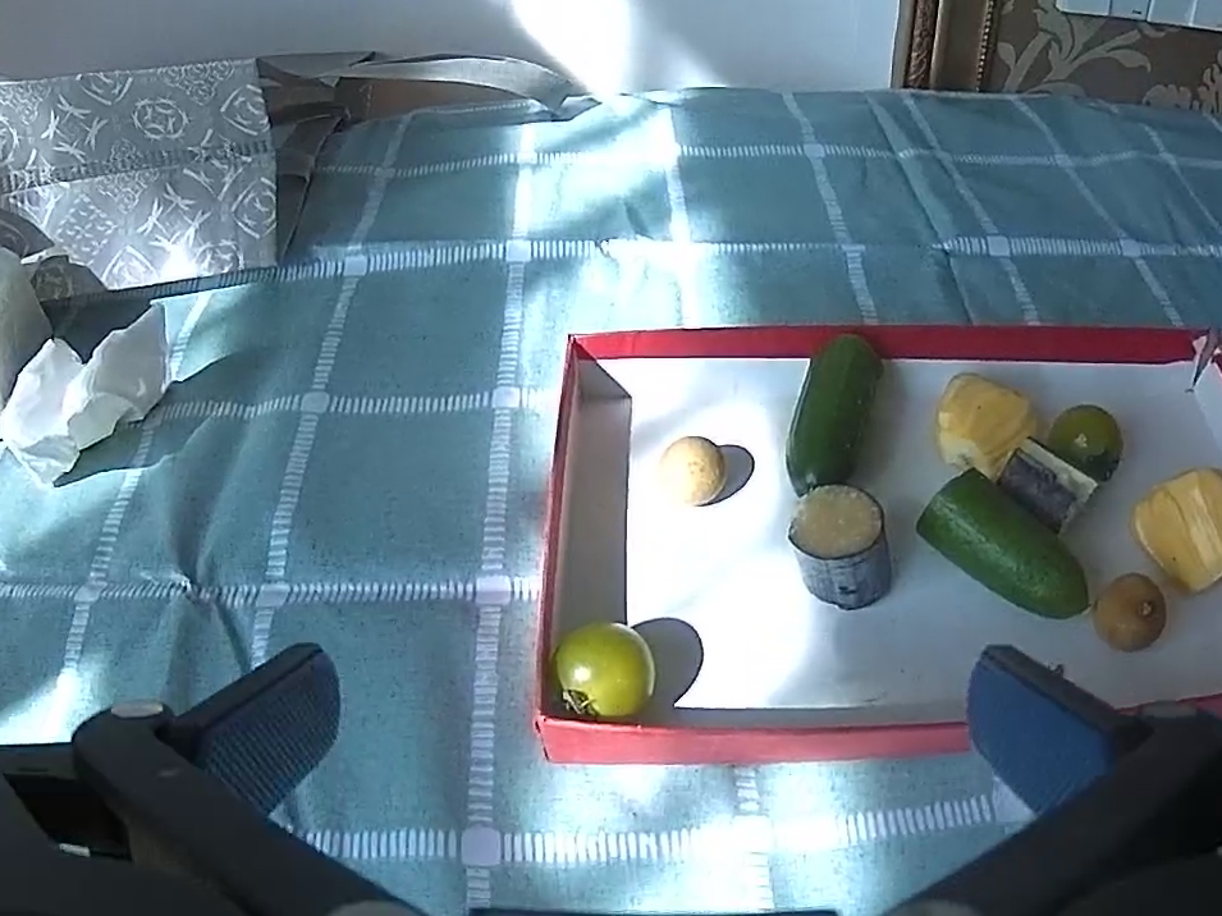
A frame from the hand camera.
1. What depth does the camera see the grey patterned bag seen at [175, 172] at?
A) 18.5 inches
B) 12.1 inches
A)
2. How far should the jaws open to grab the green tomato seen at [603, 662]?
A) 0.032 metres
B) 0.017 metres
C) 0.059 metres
A)
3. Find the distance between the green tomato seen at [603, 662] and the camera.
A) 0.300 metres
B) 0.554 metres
A)
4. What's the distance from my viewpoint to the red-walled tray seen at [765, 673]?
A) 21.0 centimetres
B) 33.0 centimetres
B)
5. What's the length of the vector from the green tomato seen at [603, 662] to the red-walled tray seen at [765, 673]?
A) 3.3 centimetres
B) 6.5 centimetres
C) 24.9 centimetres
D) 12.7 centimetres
B)
